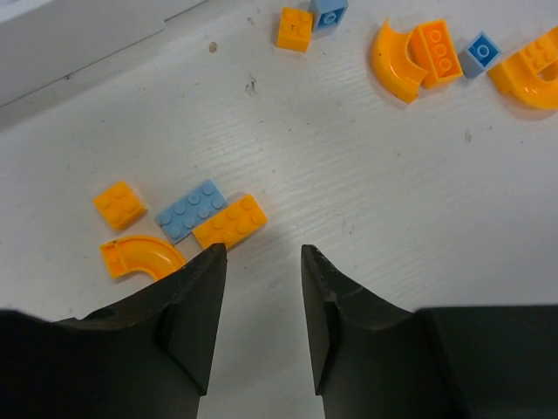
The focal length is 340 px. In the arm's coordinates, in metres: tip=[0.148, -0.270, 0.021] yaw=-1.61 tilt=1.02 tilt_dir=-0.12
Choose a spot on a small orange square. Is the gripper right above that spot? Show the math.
Small orange square: pixel (119, 205)
Where the gripper would land: (264, 252)
Gap right in the image ~ -0.066 m
Gap up in the image ~ 0.021 m
Image right, in the arm's axes = (cos(yaw), sin(yaw)) = (cos(-1.61), sin(-1.61)) = (-0.039, -0.999)
Image up, in the arm's axes = (-sin(yaw), cos(yaw)) = (0.999, -0.039)
Move = gap right * image right + gap up * image up = -0.066 * (-0.039, -0.999) + 0.021 * (0.999, -0.039) = (0.024, 0.065) m
Target = tip + move = (0.148, -0.270) + (0.024, 0.065) = (0.172, -0.205) m
Length of the move = sqrt(0.024**2 + 0.065**2) = 0.069 m
Lined up (within 0.02 m)? 0.069 >= 0.02, so no
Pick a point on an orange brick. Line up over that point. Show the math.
Orange brick: pixel (231, 221)
Where the gripper would land: (264, 252)
Gap right in the image ~ -0.017 m
Gap up in the image ~ 0.014 m
Image right, in the arm's axes = (cos(yaw), sin(yaw)) = (cos(-1.61), sin(-1.61)) = (-0.039, -0.999)
Image up, in the arm's axes = (-sin(yaw), cos(yaw)) = (0.999, -0.039)
Move = gap right * image right + gap up * image up = -0.017 * (-0.039, -0.999) + 0.014 * (0.999, -0.039) = (0.015, 0.016) m
Target = tip + move = (0.148, -0.270) + (0.015, 0.016) = (0.163, -0.254) m
Length of the move = sqrt(0.015**2 + 0.016**2) = 0.022 m
Lined up to begin with (within 0.02 m)? 0.022 >= 0.02, so no
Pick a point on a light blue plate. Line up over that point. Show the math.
Light blue plate: pixel (190, 210)
Where the gripper would land: (264, 252)
Gap right in the image ~ -0.036 m
Gap up in the image ~ 0.020 m
Image right, in the arm's axes = (cos(yaw), sin(yaw)) = (cos(-1.61), sin(-1.61)) = (-0.039, -0.999)
Image up, in the arm's axes = (-sin(yaw), cos(yaw)) = (0.999, -0.039)
Move = gap right * image right + gap up * image up = -0.036 * (-0.039, -0.999) + 0.020 * (0.999, -0.039) = (0.021, 0.035) m
Target = tip + move = (0.148, -0.270) + (0.021, 0.035) = (0.169, -0.235) m
Length of the move = sqrt(0.021**2 + 0.035**2) = 0.041 m
Lined up to begin with (within 0.02 m)? 0.041 >= 0.02, so no
